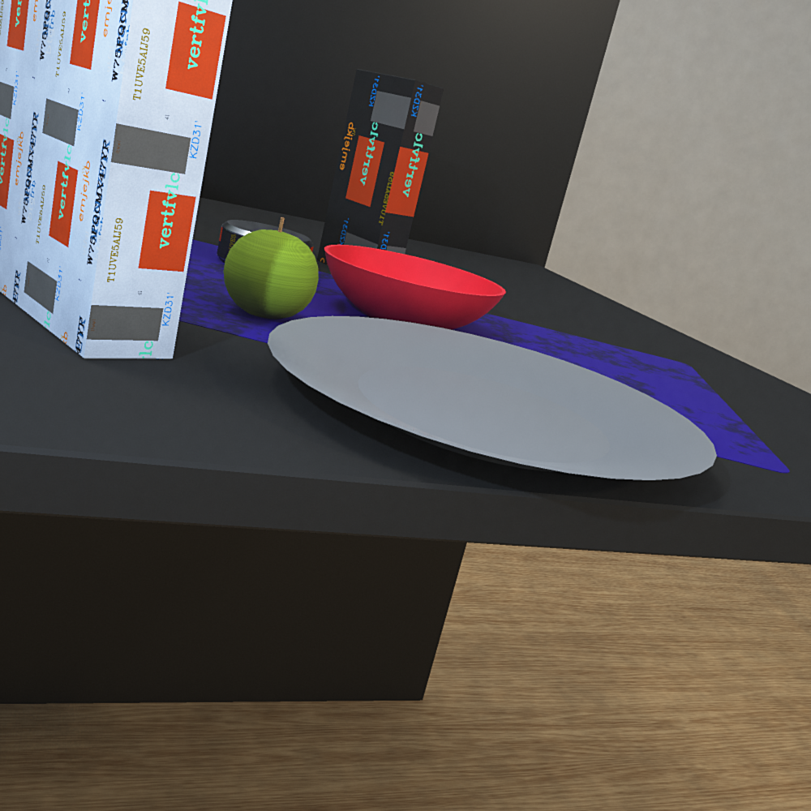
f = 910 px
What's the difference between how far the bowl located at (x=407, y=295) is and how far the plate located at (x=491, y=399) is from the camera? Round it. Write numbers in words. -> eleven centimetres
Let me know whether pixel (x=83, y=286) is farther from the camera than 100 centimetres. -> no
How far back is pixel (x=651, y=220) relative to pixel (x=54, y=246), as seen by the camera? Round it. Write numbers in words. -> three hundred seventy-four centimetres
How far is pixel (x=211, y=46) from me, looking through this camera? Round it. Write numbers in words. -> forty-six centimetres
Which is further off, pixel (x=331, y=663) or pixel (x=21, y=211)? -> pixel (x=331, y=663)
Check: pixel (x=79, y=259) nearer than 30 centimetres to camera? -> no
